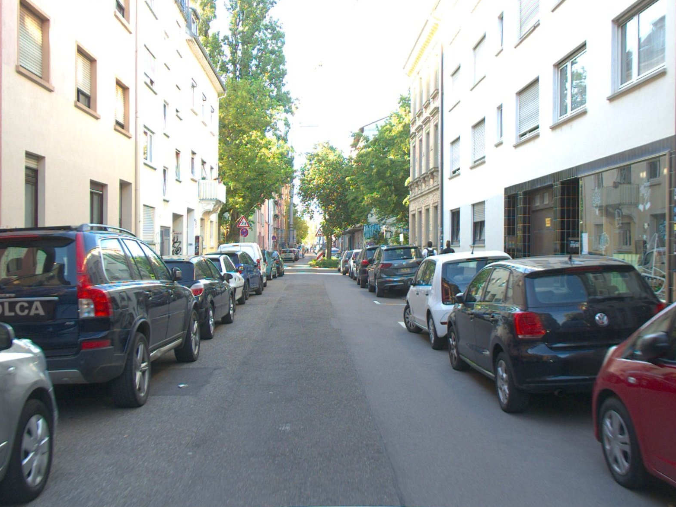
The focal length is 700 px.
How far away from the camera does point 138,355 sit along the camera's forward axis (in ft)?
22.1

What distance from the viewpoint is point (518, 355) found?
6.78 metres

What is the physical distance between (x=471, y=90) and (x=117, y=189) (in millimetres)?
13118

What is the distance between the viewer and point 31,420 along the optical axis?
416 centimetres

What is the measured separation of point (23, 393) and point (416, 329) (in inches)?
406

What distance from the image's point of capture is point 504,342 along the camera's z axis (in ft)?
23.7

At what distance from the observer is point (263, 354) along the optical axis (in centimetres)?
1015

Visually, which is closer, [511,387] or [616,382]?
[616,382]

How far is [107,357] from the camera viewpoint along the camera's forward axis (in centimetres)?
619

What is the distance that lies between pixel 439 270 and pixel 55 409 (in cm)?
768

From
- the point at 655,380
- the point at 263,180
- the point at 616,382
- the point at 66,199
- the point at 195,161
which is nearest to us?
the point at 655,380

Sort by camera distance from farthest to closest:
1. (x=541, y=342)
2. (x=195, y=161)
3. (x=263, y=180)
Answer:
(x=263, y=180)
(x=195, y=161)
(x=541, y=342)

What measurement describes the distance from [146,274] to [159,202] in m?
20.4

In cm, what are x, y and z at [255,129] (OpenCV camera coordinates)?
(-664, -958, 5612)

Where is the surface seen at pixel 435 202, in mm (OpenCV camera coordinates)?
(4648, -2310, 33224)

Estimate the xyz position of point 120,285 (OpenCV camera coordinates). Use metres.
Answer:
(-2.09, 0.29, 6.67)

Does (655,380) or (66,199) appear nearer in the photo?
(655,380)

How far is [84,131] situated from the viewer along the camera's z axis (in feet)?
60.0

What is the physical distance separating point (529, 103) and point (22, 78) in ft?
42.1

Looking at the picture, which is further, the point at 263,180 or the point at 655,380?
the point at 263,180

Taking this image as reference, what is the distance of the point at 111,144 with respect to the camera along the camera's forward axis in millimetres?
20748

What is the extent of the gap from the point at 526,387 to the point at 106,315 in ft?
13.0

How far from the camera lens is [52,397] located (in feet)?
15.3
